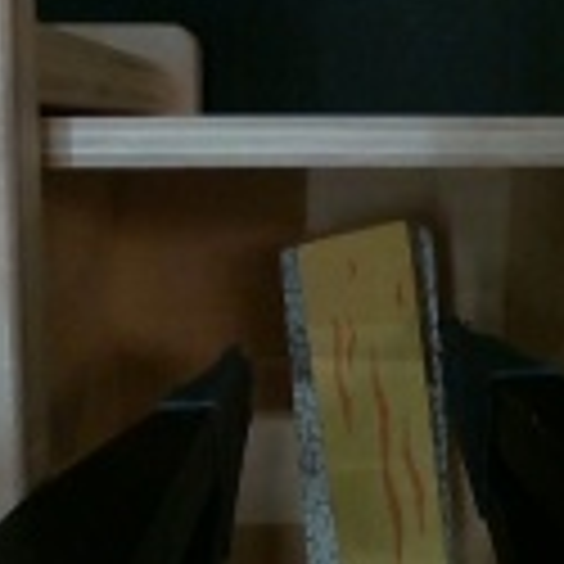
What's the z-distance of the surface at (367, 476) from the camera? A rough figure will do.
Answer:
Looks like 16 centimeters.
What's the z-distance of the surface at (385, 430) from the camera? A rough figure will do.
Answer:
Looks like 15 centimeters.
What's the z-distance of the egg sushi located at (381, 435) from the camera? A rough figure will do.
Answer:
Looks like 15 centimeters.
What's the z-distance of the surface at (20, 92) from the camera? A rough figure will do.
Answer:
Looks like 9 centimeters.
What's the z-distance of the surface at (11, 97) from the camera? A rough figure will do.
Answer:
Looks like 9 centimeters.
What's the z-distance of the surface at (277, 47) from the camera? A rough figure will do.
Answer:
Looks like 19 centimeters.
